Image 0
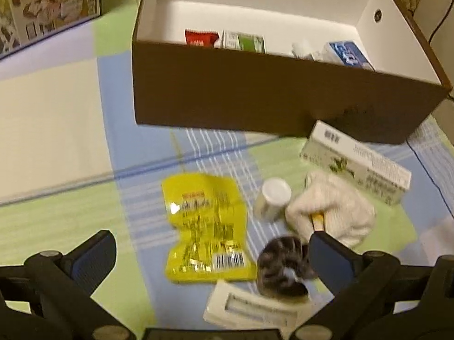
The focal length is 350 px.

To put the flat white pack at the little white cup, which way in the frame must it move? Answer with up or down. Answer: up
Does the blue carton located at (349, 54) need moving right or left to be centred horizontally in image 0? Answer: left
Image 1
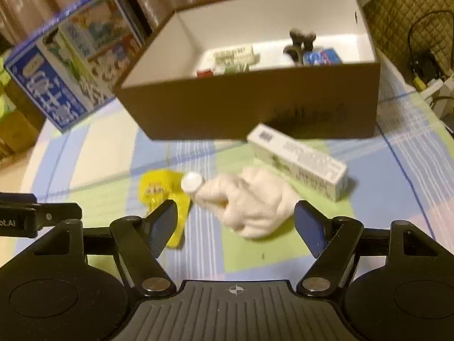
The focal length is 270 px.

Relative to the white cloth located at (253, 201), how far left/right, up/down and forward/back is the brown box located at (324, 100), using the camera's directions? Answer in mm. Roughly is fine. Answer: right by 79 / up by 101 / forward by 28
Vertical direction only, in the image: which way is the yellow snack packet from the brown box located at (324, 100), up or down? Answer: down
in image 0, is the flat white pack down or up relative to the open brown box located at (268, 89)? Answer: down
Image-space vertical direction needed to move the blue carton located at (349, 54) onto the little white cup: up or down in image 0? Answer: down
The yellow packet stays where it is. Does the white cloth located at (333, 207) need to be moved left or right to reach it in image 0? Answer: left
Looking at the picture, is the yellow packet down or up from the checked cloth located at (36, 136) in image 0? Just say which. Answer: down
